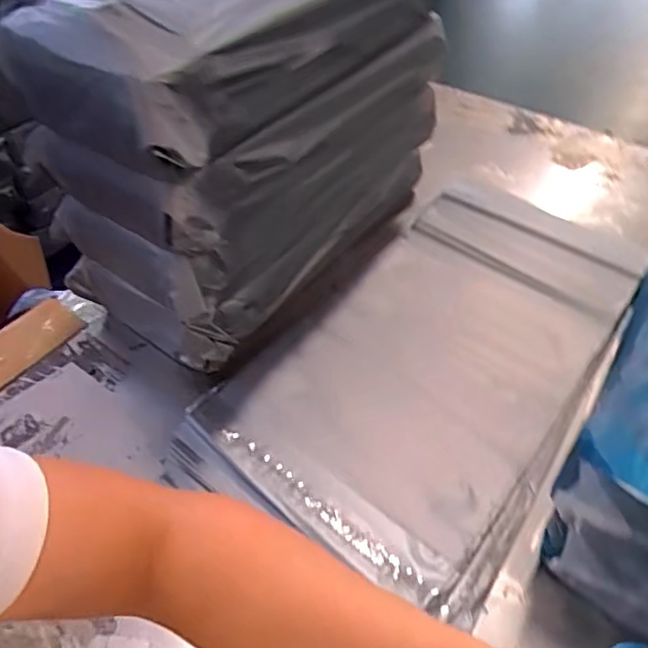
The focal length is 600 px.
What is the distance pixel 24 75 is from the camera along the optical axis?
57.1 centimetres

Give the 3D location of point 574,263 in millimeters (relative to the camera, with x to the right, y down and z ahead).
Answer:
(393, -95, 931)

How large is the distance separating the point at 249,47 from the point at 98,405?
0.488m

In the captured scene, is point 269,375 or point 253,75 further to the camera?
point 269,375

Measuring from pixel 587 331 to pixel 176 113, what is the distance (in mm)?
634

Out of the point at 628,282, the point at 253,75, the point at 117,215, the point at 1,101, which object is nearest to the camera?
the point at 253,75

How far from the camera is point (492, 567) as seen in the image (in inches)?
25.55

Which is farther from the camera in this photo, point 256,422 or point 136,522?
point 256,422

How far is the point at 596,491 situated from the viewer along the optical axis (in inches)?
20.04

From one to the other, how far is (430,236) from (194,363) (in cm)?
45.2

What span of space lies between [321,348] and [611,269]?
1.539ft

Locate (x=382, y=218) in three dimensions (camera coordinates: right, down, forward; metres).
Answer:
(0.101, -0.182, 1.021)

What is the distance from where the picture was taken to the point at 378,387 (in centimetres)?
76.5

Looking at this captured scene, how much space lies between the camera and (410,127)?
948 mm

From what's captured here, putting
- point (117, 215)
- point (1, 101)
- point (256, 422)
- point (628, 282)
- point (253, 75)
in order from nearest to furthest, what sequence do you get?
point (253, 75), point (117, 215), point (256, 422), point (628, 282), point (1, 101)

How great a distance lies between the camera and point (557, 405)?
0.764 meters

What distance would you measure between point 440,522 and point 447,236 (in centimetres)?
49.5

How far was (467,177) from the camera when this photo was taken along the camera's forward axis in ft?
3.700

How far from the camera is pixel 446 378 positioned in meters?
0.776

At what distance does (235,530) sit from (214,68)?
1.333 ft

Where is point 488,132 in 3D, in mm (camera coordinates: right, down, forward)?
(344, -402, 1229)

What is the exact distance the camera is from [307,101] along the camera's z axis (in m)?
0.679

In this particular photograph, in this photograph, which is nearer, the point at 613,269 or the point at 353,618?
the point at 353,618
